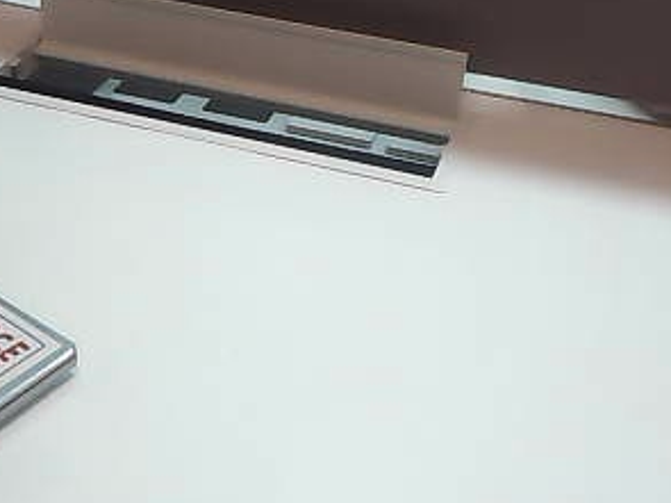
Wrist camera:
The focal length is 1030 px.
Which is closer to the camera if you compare the surface at (10, 285) and the surface at (246, 64)? Answer in a sentence.
Answer:
The closer one is the surface at (10, 285).
hey which is further back, the surface at (321, 385) or the surface at (663, 60)
Answer in a sentence.
Answer:
I think the surface at (663, 60).
Which would the camera see as farther away: the surface at (308, 435) or the surface at (665, 244)? Tell me briefly.
Answer:
Looks like the surface at (665, 244).
For this image, determine the depth of the surface at (371, 58). I need it in centimetres. Tell me briefly.
Answer:
80.3 cm, roughly.
Say how far the surface at (371, 58) is from the surface at (308, 435). I need it in centimetres. Answer in a sentence.
Answer:
My estimate is 36.0 cm.
Say how far the surface at (663, 60) is from the surface at (10, 285). I need it in centimetres. Tell me briefly.
Answer:
Somewhere around 48.7 cm.
Compute the norm of the vector from the surface at (246, 64) to the surface at (321, 385). I need it in centimetres. Tell me briefly.
Answer:
Estimated: 35.5 cm.
